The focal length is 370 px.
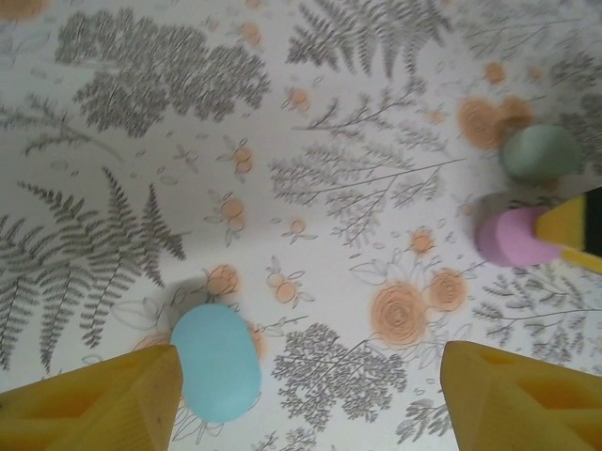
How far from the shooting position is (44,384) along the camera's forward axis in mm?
69

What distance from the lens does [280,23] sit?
0.269 m

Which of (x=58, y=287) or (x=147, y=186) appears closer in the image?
(x=58, y=287)

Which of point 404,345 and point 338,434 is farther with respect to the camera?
point 404,345

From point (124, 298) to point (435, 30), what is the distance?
0.314 m

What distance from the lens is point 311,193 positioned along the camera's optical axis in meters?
0.245

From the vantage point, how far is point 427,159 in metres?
0.276

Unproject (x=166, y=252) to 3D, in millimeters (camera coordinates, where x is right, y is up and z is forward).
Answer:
(-80, -15, 213)

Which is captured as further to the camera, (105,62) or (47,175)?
(105,62)

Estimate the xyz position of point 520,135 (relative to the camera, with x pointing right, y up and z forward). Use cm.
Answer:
(16.4, 6.9, 27.6)

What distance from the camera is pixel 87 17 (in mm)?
232

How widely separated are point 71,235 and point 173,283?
62 millimetres

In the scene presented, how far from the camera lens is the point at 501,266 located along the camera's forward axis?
10.60 inches

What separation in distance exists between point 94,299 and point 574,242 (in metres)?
0.279

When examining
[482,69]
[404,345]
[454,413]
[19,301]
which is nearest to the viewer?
[454,413]

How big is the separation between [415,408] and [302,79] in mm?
235

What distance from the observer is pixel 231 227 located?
22.6 cm

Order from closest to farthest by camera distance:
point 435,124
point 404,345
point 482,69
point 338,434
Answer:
point 338,434
point 404,345
point 435,124
point 482,69

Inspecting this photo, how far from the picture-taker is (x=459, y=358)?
8.2 centimetres

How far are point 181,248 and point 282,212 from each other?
0.217ft

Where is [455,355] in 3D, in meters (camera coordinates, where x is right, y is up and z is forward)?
(0.035, -0.030, 0.083)

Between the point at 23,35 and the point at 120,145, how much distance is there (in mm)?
88

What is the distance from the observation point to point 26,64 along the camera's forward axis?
21.6 centimetres
